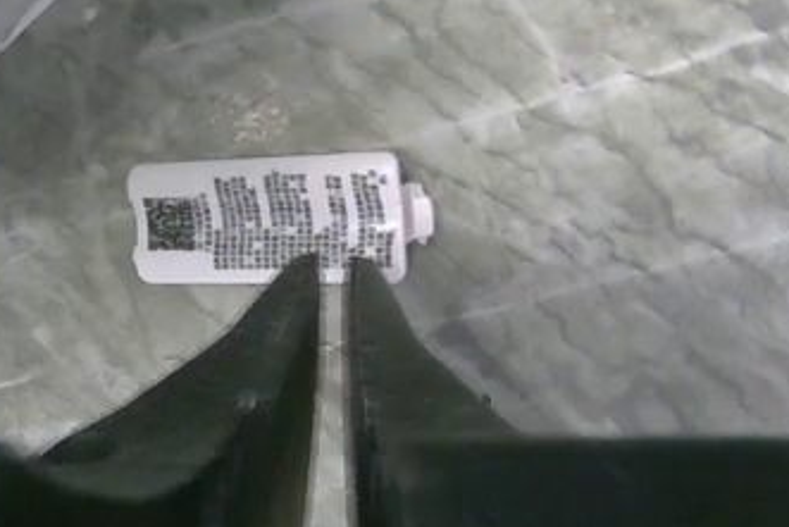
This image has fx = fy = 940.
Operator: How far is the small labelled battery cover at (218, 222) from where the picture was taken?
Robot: Approx. 18 centimeters
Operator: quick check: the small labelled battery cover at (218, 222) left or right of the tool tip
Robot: Left
